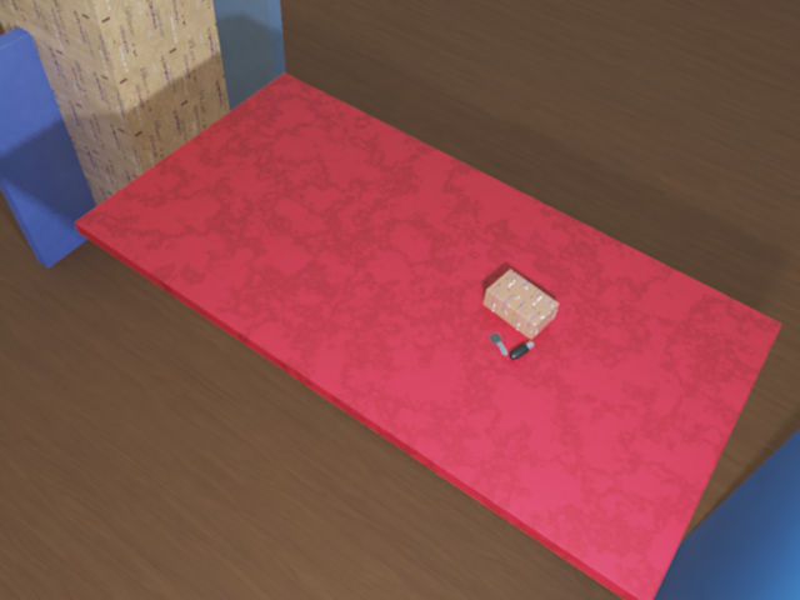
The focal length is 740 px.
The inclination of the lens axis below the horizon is 52 deg.
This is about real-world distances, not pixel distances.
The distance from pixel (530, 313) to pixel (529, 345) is 5.2 cm.
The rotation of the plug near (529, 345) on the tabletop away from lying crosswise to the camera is 37 deg.
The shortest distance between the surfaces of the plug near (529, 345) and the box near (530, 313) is 1.0 cm.
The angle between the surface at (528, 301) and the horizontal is 0 deg.
